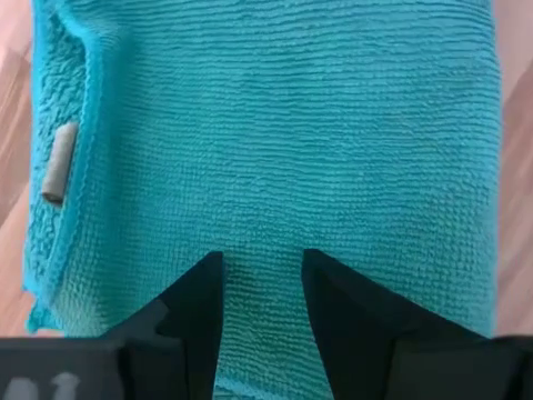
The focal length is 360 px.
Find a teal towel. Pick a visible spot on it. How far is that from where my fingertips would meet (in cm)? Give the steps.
Where the fingertips would meet: pixel (261, 267), depth ≈ 11.0 cm
Teal towel: pixel (289, 126), depth ≈ 11.6 cm
Ahead = object depth - fingertip depth = 11.6 - 11.0 = 0.6 cm
Right of the fingertips ≈ 1.0 cm
Down from the fingertips ≈ -4.4 cm
Straight-line distance = √(ahead² + right² + down²) = √(0.6² + 1.0² + (-4.4)²) = 4.6 cm
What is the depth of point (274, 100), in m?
0.12
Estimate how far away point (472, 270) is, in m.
0.10
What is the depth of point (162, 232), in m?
0.12
